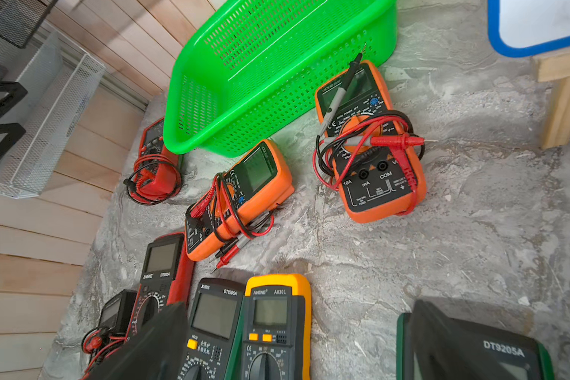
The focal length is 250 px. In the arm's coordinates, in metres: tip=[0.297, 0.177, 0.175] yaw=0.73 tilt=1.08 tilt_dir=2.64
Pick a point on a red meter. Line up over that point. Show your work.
Red meter: pixel (167, 273)
Where the gripper would land: (396, 325)
Error right in the image ~ -0.304 m
Error up in the image ~ 0.060 m
Image right, in the arm's axes = (cos(yaw), sin(yaw)) = (cos(0.73), sin(0.73)) = (0.745, 0.667)
Image up, in the arm's axes = (-sin(yaw), cos(yaw)) = (-0.667, 0.745)
Move = error right * image right + error up * image up = -0.304 * (0.745, 0.667) + 0.060 * (-0.667, 0.745) = (-0.266, -0.158) m
New position = tip + move = (0.297, 0.177) + (-0.266, -0.158) = (0.031, 0.019) m
Length of the move = sqrt((-0.266)**2 + (-0.158)**2) = 0.309 m
Lined up to begin with (within 0.02 m)? 0.309 >= 0.02, so no
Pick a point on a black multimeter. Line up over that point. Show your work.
Black multimeter: pixel (212, 347)
Where the gripper would land: (396, 325)
Error right in the image ~ -0.198 m
Error up in the image ~ -0.019 m
Image right, in the arm's axes = (cos(yaw), sin(yaw)) = (cos(0.73), sin(0.73)) = (0.745, 0.667)
Image up, in the arm's axes = (-sin(yaw), cos(yaw)) = (-0.667, 0.745)
Move = error right * image right + error up * image up = -0.198 * (0.745, 0.667) + (-0.019) * (-0.667, 0.745) = (-0.135, -0.146) m
New position = tip + move = (0.297, 0.177) + (-0.135, -0.146) = (0.162, 0.031) m
Length of the move = sqrt((-0.135)**2 + (-0.146)**2) = 0.199 m
Lined up to begin with (within 0.02 m)? 0.199 >= 0.02, so no
